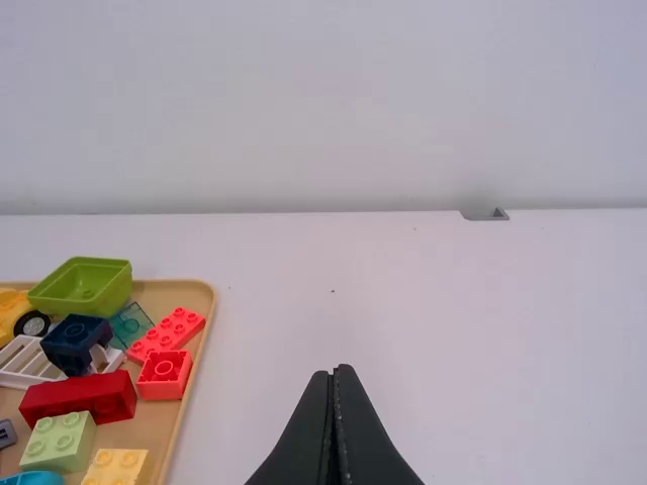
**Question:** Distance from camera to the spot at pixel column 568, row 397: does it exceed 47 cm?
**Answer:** No.

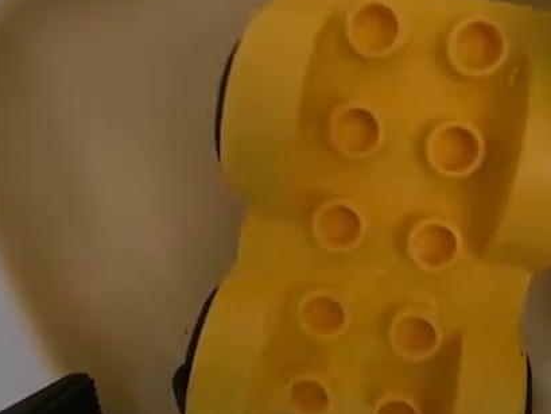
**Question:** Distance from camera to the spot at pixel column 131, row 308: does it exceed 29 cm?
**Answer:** No.

